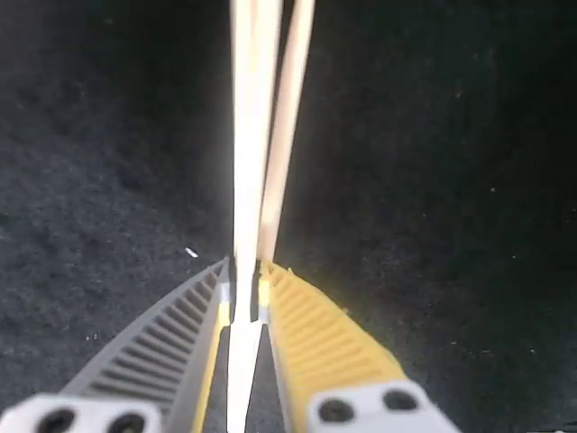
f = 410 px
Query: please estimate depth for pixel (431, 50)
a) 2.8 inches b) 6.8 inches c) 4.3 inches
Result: c)
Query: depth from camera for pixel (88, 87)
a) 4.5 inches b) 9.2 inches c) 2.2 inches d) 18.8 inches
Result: a)
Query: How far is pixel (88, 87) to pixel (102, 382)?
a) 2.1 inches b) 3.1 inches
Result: b)
